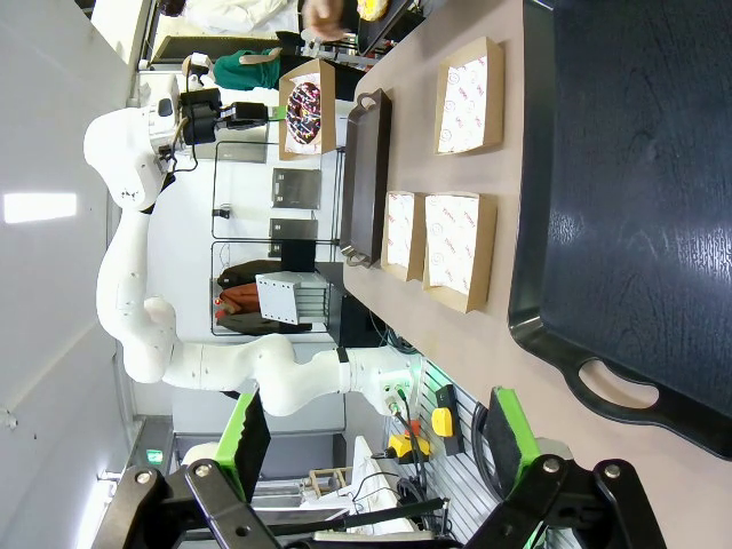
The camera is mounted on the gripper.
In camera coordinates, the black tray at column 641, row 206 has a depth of 0.27 m.
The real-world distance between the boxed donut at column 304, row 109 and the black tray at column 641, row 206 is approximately 0.46 m.
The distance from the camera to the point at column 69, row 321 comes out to 2.74 m.
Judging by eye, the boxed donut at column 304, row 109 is 0.55 m from the camera.
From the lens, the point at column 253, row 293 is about 4.02 m away.
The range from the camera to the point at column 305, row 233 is 4.39 m.
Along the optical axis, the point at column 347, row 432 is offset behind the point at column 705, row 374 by 4.34 m.
